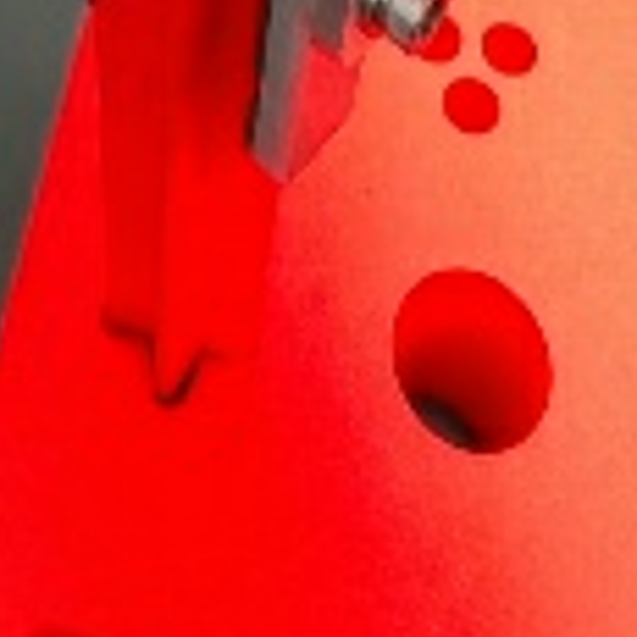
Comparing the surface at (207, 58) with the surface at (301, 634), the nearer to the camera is the surface at (207, 58).
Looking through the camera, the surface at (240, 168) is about 0.15 m away.
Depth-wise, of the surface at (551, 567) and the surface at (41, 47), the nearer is the surface at (551, 567).
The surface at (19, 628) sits 0.17 m from the camera.
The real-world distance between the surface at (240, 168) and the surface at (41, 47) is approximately 0.17 m.
